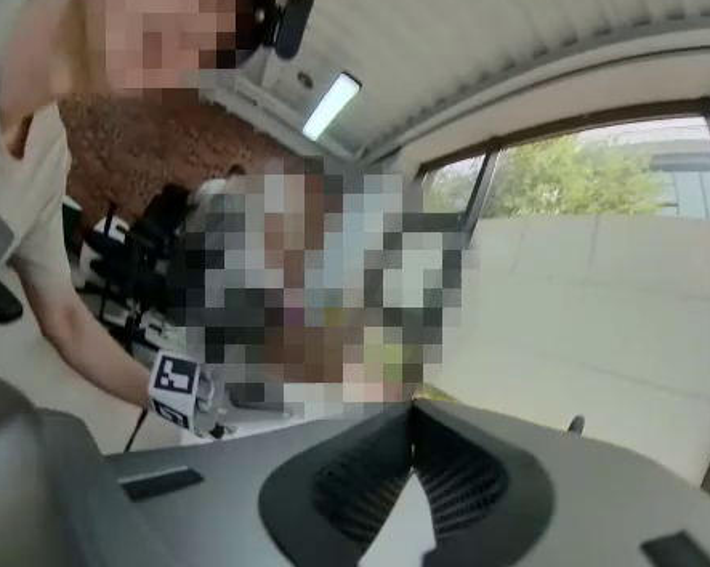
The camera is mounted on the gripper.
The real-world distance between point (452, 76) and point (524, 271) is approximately 191 cm.
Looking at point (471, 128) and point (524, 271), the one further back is point (471, 128).
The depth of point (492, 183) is 173 cm.
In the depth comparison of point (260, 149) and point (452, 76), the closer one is point (452, 76).
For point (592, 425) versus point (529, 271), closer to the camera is point (592, 425).
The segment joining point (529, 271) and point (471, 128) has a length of 158 cm.
